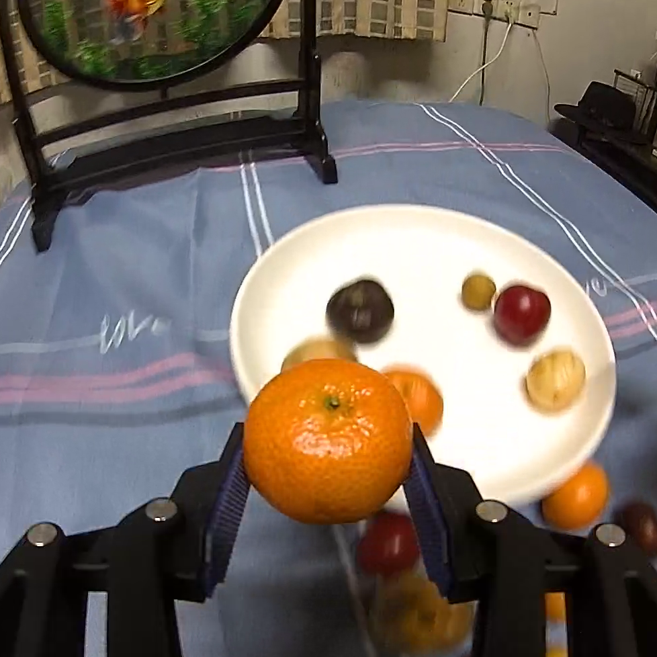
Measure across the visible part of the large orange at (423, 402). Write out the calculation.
True size ≈ 3.7 cm
Endpoints: (401, 366), (438, 425)
Size in pixels = sqrt((438 - 401)^2 + (425 - 366)^2) = 70 px
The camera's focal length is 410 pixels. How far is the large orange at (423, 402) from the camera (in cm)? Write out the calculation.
Depth = focal length * true size / size in pixels = 410 * 3.7 / 70 = 21.7 cm
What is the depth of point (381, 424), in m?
0.095
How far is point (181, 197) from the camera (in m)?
0.414
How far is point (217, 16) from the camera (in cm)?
33.9
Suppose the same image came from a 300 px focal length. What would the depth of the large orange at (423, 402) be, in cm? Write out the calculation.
Depth = focal length * true size / size in pixels = 300 * 3.7 / 70 = 15.9 cm
